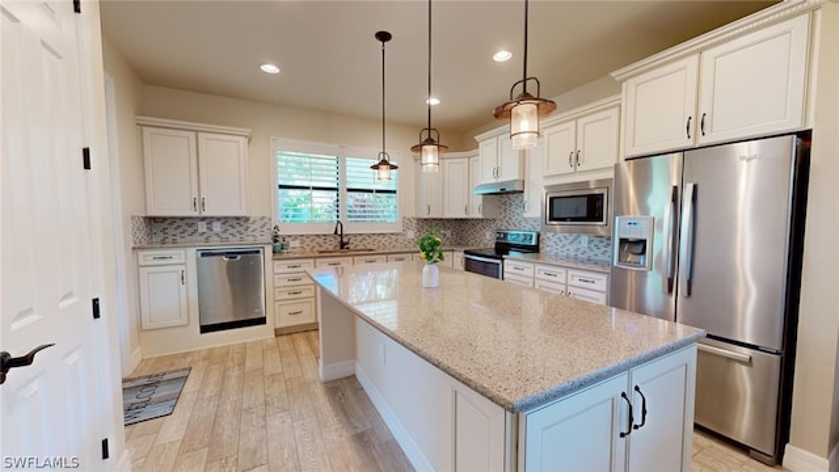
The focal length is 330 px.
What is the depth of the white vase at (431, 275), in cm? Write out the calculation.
Edge pixels: (430, 263), (430, 288)
True size ≈ 15.8 cm
Size in the image = 288 - 263 = 25 px
Distance = focal length × true size / size in the image = 330 × 15.8 / 25 = 208.6 cm
